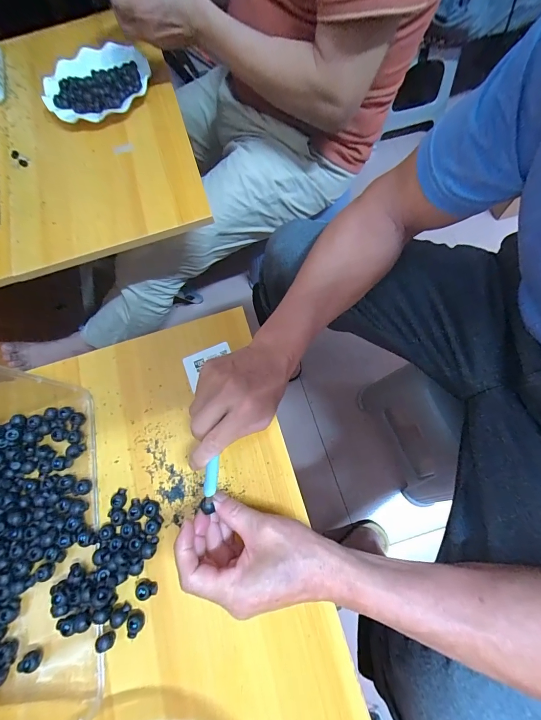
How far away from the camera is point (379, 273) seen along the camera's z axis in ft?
1.232

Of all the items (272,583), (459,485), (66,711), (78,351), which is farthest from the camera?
(78,351)

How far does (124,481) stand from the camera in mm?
349

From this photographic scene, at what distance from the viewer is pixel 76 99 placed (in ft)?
1.745

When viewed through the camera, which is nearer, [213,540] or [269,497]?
[213,540]

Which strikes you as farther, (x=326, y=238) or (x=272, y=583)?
(x=326, y=238)

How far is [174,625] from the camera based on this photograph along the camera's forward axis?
30.2 centimetres

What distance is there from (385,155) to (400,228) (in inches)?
41.46

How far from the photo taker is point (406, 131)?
1.115 m

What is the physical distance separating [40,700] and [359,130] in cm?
85.1

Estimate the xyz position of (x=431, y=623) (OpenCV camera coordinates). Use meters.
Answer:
(0.123, 0.201, 0.243)

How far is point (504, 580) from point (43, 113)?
2.945 feet

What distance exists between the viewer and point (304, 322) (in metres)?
0.351

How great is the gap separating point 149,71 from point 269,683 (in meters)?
0.841

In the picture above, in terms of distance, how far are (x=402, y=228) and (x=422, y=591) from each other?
1.150ft

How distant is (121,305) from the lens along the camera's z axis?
718mm

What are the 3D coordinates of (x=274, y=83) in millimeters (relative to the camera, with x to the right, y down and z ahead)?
(6, -419, 482)

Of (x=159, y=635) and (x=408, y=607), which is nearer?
(x=408, y=607)

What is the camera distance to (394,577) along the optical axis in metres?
0.265

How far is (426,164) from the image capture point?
0.301m

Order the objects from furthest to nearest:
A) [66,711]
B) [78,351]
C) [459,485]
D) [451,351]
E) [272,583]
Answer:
[78,351] > [451,351] > [459,485] > [66,711] > [272,583]

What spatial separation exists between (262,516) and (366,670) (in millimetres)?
327

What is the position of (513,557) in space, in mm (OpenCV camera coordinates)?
(238, 194, 312)
